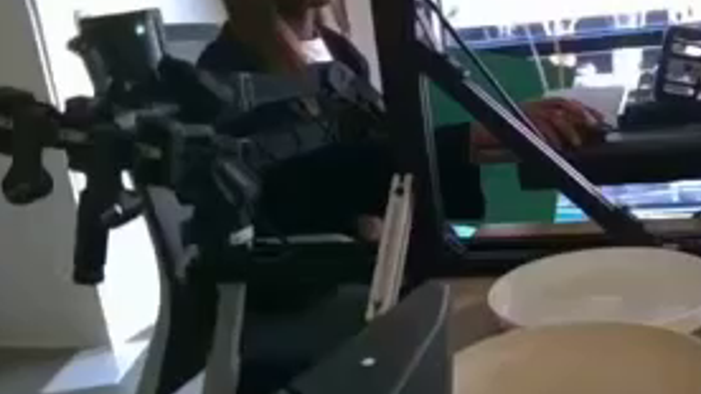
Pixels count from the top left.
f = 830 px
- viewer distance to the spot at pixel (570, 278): 71.9 cm
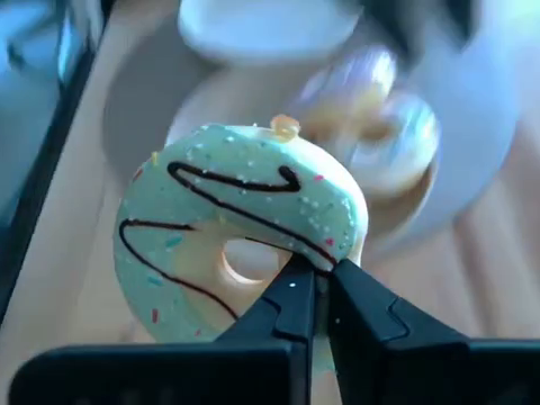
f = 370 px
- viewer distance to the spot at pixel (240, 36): 38.8 cm
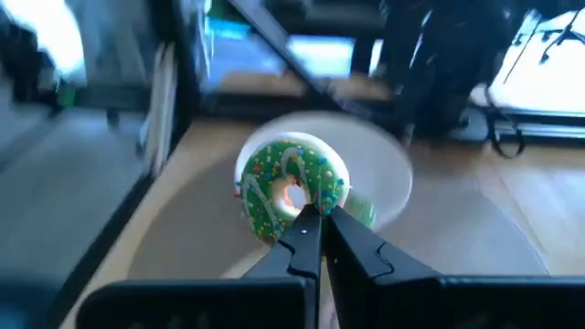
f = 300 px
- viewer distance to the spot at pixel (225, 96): 47.6 cm
